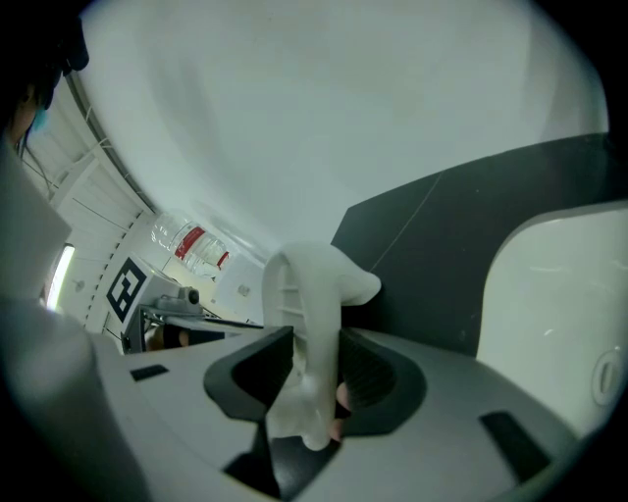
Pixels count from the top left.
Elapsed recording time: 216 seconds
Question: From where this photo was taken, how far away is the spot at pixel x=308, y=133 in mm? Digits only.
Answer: 177

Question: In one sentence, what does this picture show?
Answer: A wide-angle, close-up view shows a gripper grasping a white, curved object, with white and black surfaces around it and a room in the background.

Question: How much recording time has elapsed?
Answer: 216 seconds

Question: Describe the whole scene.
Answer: A gripper with dark fingertips holds a white, curved object in front of a large, smooth white surface and a black panel. To the right is a glossy white shape with an oval detail, and to the left are a clear bottle with a red and white label and a black-and-white square marker. A light fixture glows in the background.

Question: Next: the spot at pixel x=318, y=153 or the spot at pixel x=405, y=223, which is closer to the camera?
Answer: spot at pixel x=405, y=223

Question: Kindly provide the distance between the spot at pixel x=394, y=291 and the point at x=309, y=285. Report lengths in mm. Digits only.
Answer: 71

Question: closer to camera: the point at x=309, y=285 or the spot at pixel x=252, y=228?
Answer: point at x=309, y=285

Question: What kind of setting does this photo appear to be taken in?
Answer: Indoors, in a brightly lit room

